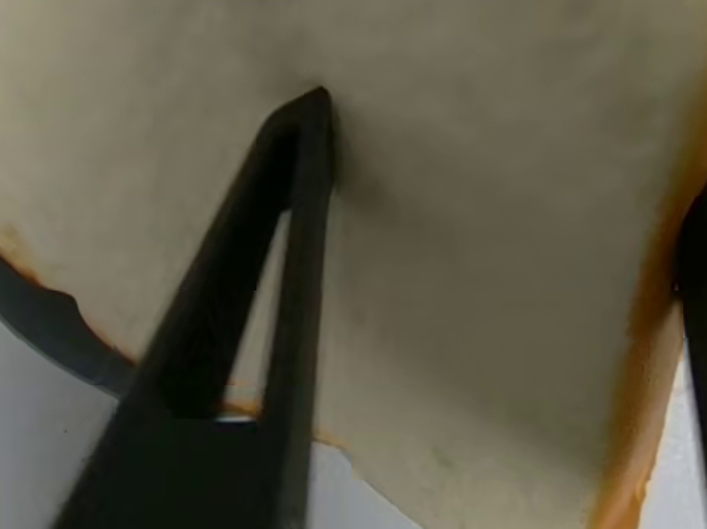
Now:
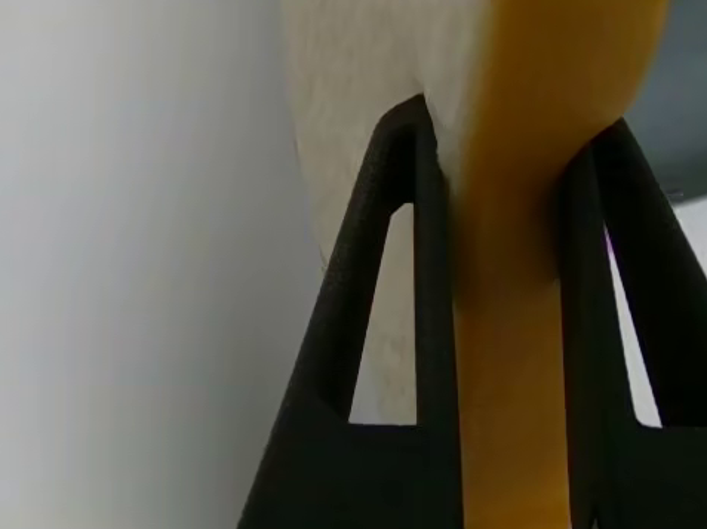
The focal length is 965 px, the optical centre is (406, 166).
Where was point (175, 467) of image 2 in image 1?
out of view
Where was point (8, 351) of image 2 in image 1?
out of view
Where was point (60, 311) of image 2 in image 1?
out of view
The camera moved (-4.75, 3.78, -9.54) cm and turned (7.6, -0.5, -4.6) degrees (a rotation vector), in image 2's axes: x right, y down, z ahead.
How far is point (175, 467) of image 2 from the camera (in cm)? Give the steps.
In image 1: out of view, so can't triangulate
Depth by eye ~ 33.7 cm
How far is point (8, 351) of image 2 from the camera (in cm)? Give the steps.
In image 1: out of view, so can't triangulate
Depth by eye ~ 34.9 cm
